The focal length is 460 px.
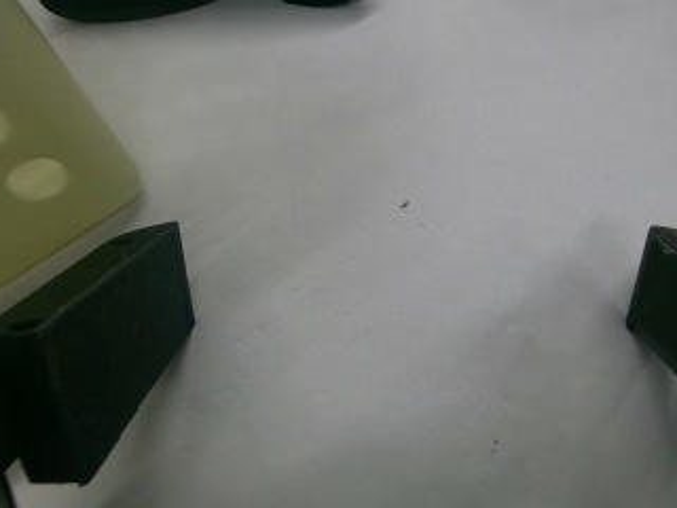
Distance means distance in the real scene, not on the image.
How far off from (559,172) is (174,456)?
0.104 m

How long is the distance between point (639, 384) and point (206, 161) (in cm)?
10.8

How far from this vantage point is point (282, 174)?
0.368 ft

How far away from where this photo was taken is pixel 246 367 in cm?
9.5

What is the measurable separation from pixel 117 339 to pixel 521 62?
11.8 cm

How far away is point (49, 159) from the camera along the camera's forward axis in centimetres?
8.7

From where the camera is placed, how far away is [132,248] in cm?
7.7

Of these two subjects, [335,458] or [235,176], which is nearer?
[335,458]

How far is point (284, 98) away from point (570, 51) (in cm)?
8.1

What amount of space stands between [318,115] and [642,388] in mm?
96

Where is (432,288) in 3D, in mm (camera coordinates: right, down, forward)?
(21, 8, 98)

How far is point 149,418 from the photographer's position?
0.302 ft

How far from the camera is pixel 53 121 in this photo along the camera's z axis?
0.273 ft

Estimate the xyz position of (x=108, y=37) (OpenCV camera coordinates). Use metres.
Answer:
(-0.063, -0.060, 0.134)

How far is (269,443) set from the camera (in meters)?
0.088

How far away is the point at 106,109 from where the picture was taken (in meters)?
0.123

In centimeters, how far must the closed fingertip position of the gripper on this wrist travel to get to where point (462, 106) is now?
4.3

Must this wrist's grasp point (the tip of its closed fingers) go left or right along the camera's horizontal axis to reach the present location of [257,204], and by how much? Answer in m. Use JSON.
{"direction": "left", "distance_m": 0.039}

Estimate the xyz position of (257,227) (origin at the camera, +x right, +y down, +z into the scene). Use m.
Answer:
(-0.018, -0.006, 0.107)

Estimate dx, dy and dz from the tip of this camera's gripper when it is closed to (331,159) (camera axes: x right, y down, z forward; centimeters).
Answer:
(-2.2, -2.5, 0.3)

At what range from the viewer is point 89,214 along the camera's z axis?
0.103 meters

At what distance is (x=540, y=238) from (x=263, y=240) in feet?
0.207

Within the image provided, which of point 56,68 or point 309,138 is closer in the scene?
point 56,68

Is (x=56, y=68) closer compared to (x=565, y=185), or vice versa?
(x=56, y=68)

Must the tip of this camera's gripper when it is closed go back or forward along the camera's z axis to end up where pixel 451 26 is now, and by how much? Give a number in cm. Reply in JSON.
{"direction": "forward", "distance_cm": 1.9}
